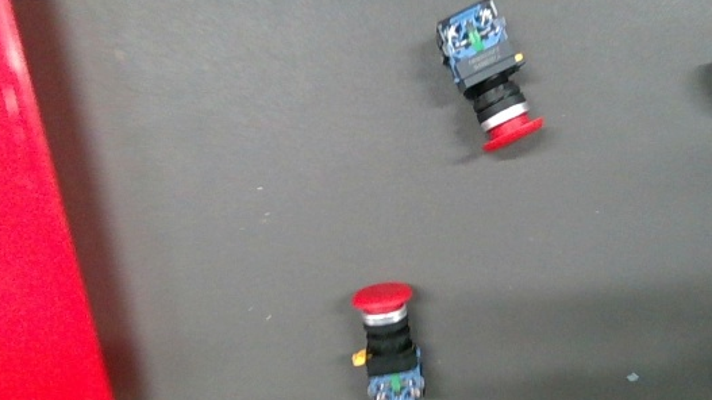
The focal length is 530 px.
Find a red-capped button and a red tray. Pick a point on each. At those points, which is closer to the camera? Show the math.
Red-capped button: at (380, 297), depth ≈ 32.2 cm
Red tray: at (34, 395), depth ≈ 36.8 cm
Compare the depths: 32.2 < 36.8
Answer: red-capped button
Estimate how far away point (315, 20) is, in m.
0.313
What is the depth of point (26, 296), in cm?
35.1
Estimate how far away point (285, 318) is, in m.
0.355
